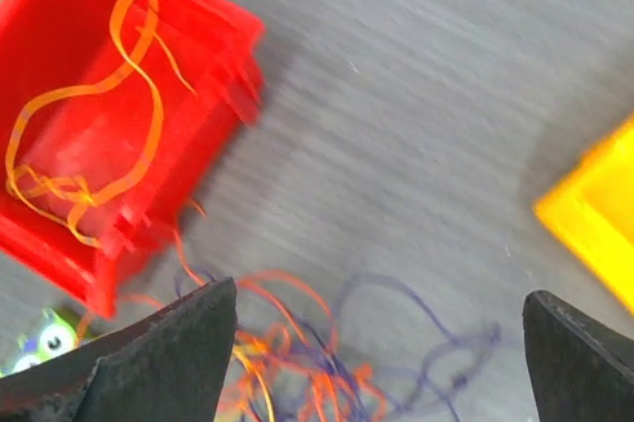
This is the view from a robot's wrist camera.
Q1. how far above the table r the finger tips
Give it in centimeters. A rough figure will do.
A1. 20

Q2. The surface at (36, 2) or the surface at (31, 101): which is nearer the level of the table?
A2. surface at (31, 101)

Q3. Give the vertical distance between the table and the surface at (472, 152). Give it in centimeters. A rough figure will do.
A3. 0

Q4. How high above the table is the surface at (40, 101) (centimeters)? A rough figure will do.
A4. 2

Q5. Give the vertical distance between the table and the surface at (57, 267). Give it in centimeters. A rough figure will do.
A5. 3

